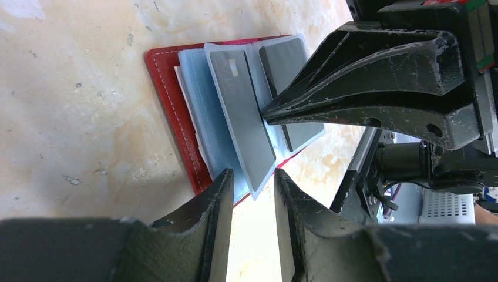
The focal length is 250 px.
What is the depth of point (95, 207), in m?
0.108
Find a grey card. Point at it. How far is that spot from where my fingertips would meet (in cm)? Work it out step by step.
Where the fingertips would meet: at (253, 174), depth ≈ 14.9 cm
Grey card: at (229, 61), depth ≈ 15.8 cm
Ahead = object depth - fingertip depth = 15.8 - 14.9 = 0.9 cm
Right of the fingertips ≈ -1.5 cm
Down from the fingertips ≈ -6.9 cm
Distance = √(ahead² + right² + down²) = √(0.9² + (-1.5)² + (-6.9)²) = 7.1 cm
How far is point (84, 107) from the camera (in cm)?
10.8
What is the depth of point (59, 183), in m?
0.099
